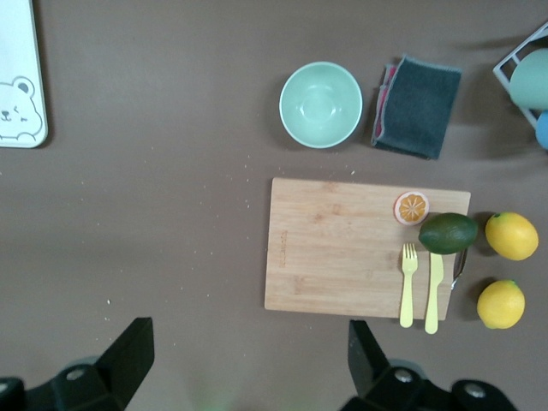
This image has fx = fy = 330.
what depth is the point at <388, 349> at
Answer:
approx. 24.6in
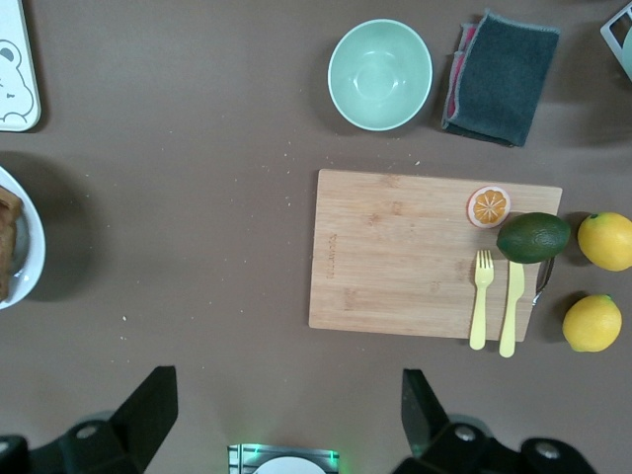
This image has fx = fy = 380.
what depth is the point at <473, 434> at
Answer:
approx. 4.0in
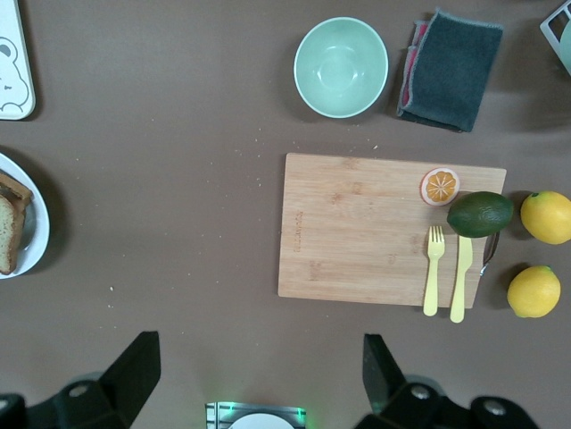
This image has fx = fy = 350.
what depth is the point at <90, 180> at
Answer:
approx. 21.4in
